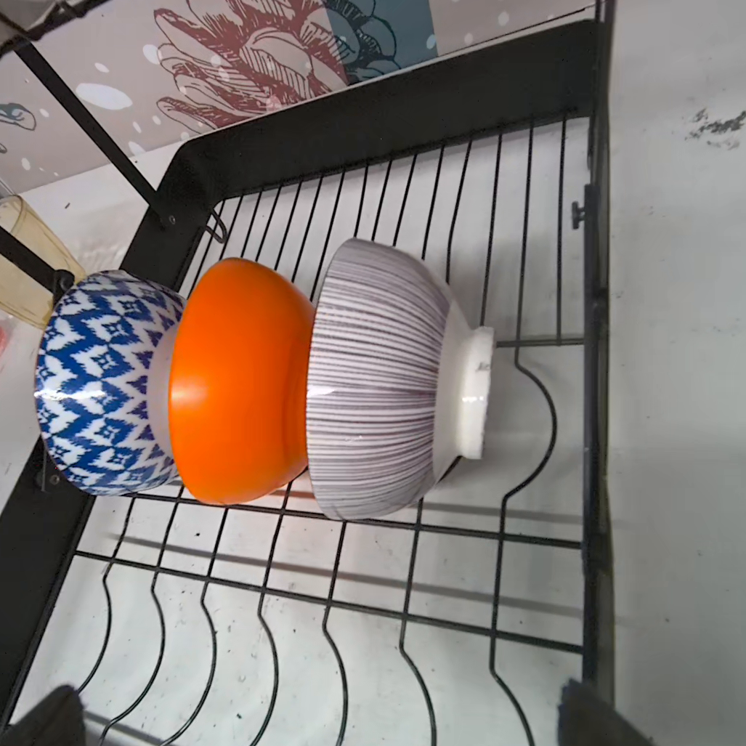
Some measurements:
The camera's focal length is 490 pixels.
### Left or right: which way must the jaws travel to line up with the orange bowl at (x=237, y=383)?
Left

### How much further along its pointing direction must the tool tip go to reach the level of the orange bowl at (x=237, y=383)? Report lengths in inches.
4.7 in

